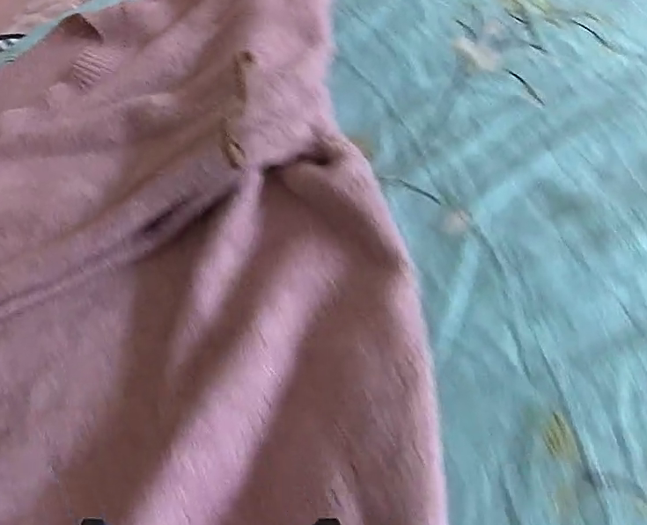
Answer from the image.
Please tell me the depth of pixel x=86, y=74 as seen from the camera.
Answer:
Approx. 34.7 cm.
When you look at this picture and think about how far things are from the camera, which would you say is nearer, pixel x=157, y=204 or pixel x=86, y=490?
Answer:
Pixel x=86, y=490.
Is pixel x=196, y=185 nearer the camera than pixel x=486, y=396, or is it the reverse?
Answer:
Pixel x=486, y=396.
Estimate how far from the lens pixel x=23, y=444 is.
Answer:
Approx. 23.8 cm.
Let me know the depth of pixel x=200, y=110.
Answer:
Approx. 28.7 cm.
